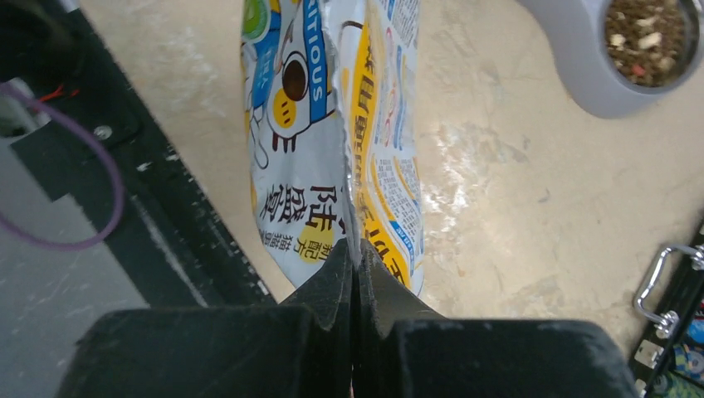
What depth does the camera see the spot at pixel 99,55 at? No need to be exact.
14 in
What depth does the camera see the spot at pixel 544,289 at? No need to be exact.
18 in
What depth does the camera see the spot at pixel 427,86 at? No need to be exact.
16 in
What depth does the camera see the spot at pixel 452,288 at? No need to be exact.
17 in
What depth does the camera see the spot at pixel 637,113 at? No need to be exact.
18 in
